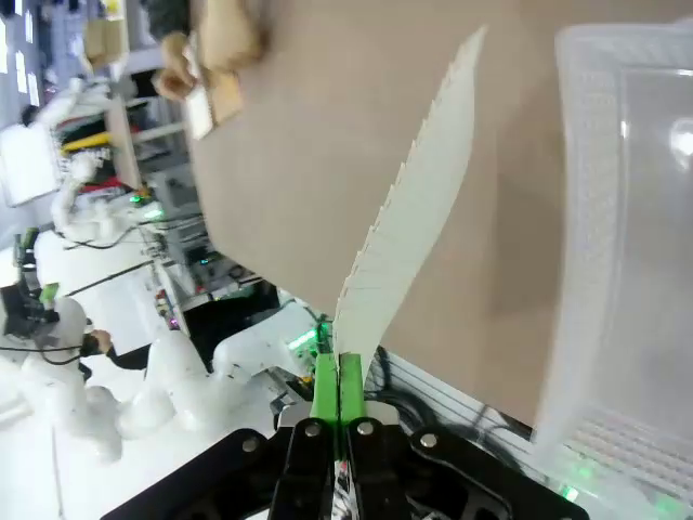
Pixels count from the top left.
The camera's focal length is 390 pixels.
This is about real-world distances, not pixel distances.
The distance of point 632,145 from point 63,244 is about 2877 mm.
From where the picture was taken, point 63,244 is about 2165 mm away.
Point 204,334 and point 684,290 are 2908 mm apart.
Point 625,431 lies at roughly 238 mm from the camera.
